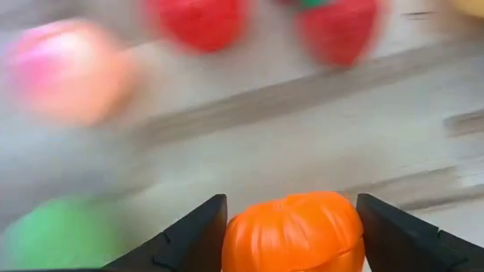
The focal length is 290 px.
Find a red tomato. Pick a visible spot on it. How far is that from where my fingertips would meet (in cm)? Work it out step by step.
Where the fingertips would meet: pixel (299, 207), depth ~ 10.9 cm
Red tomato: pixel (203, 23), depth ~ 14.3 cm
Ahead = object depth - fingertip depth = 14.3 - 10.9 = 3.4 cm
Right of the fingertips ~ -4.4 cm
Down from the fingertips ~ -8.5 cm
Straight-line distance = sqrt(ahead**2 + right**2 + down**2) = sqrt(3.4**2 + (-4.4)**2 + (-8.5)**2) = 10.2 cm
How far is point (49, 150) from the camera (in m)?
0.193
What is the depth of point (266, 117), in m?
0.179
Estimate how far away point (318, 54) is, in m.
0.173
